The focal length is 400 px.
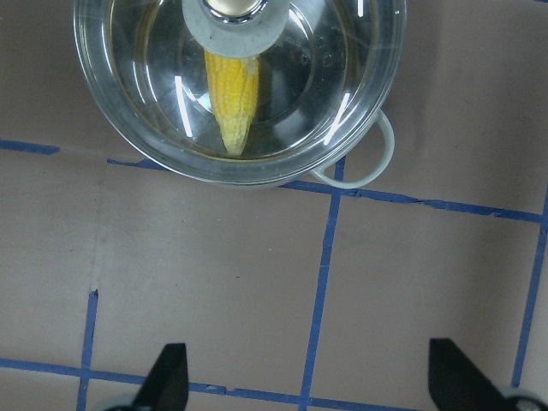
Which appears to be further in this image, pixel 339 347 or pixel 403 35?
pixel 339 347

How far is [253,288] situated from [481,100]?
0.32 meters

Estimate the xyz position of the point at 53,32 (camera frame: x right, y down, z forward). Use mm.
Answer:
(-236, -184, 420)

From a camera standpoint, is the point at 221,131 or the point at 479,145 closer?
the point at 221,131

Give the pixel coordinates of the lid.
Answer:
[236,12]

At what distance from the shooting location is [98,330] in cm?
43.9

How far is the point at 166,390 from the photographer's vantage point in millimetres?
118

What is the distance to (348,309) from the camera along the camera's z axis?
443mm

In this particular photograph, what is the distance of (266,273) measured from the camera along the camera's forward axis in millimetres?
439

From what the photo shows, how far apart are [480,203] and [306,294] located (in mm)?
217

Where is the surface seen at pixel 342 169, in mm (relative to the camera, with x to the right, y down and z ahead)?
(73, -39, 433)

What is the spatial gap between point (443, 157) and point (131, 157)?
0.34m

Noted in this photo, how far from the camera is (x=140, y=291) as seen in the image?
437 millimetres

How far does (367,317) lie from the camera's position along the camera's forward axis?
444 mm

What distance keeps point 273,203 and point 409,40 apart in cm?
22.8

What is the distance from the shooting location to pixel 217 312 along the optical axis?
0.44 m

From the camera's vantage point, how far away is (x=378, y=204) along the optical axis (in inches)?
17.20

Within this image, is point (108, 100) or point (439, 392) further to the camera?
point (108, 100)
